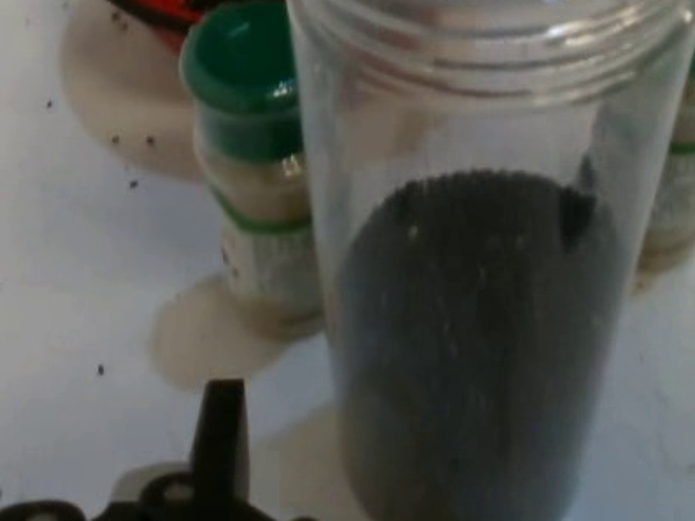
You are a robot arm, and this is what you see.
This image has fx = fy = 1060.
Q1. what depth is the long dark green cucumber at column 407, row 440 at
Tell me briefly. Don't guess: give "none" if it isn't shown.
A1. none

Q2. Give a pixel on a jar, and its distance along the optical axis in cm. Don't guess: give "none" if it isn't shown.
A2. column 490, row 209, 18.2 centimeters

